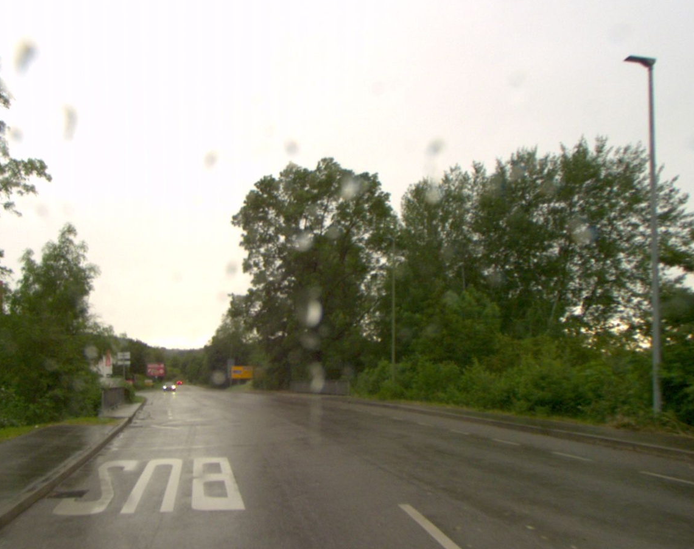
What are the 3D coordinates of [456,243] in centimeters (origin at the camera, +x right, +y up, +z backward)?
(761, 203, -4609)

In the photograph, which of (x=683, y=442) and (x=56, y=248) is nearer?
(x=683, y=442)

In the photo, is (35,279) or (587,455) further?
(35,279)

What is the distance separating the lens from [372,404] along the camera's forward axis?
24660mm

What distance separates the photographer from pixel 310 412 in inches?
872

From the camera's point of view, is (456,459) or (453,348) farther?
(453,348)

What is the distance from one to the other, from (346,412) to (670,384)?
1124 centimetres

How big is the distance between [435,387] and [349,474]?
56.7 ft

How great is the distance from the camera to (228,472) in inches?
344

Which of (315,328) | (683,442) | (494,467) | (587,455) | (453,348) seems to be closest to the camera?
(494,467)

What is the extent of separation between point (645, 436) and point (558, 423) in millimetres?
3122

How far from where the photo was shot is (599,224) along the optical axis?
38.5 m

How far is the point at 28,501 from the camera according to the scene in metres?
5.85

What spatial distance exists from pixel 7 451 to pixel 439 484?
7.88 meters

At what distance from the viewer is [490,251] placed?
3985 cm

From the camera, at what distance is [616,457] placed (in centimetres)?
1134

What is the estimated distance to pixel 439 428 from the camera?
15.9 meters

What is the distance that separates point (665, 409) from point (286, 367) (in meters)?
48.4

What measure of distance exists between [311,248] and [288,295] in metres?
12.3

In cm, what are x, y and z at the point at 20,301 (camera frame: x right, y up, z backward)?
(-1187, -80, -1829)

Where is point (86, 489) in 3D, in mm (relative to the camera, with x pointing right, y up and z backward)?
(-3783, -3082, -7126)

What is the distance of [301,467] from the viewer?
9388mm

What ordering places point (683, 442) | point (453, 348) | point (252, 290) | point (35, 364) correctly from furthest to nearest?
point (252, 290) > point (453, 348) > point (35, 364) > point (683, 442)
